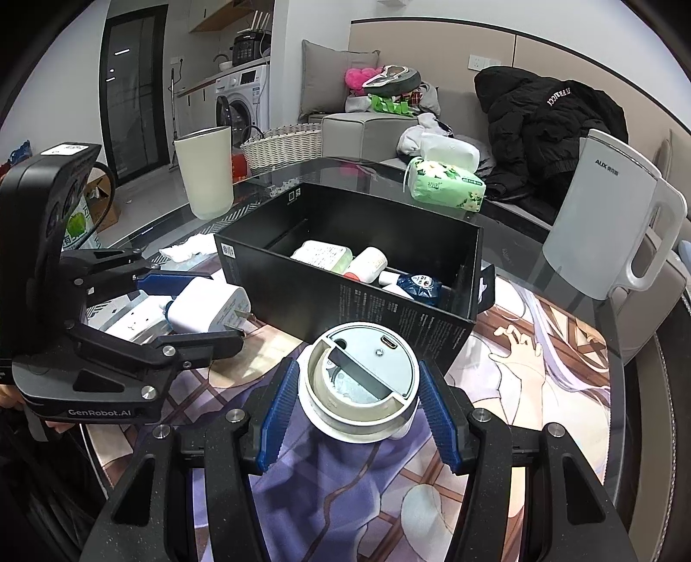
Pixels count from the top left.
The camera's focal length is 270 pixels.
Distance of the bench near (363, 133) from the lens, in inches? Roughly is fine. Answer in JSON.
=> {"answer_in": 30}
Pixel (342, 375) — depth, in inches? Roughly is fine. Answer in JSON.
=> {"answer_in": 4}
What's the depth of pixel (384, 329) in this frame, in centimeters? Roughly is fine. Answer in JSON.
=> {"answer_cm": 12}
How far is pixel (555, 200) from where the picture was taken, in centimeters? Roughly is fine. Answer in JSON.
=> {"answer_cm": 66}
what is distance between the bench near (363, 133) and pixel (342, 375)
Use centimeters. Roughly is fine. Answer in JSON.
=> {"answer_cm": 87}
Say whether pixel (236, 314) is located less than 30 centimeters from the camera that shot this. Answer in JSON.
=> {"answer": true}
